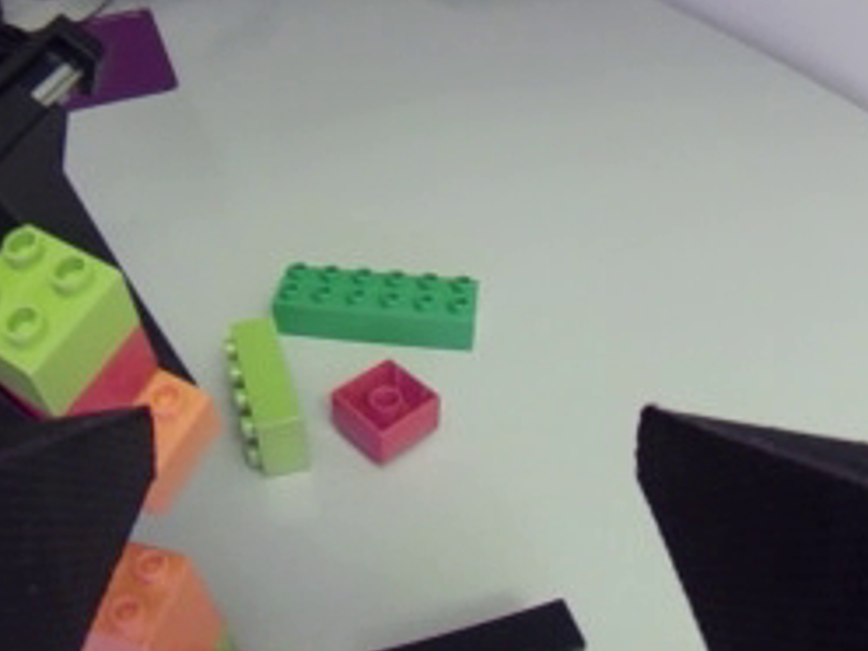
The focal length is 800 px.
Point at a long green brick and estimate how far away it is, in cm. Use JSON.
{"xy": [348, 302], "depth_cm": 36.9}
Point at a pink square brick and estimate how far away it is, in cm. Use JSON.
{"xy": [379, 404], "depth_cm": 32.0}
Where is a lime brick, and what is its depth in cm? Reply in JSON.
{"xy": [36, 313], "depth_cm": 15.1}
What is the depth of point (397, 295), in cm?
37.0
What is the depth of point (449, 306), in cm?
36.4
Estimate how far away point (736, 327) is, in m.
0.38
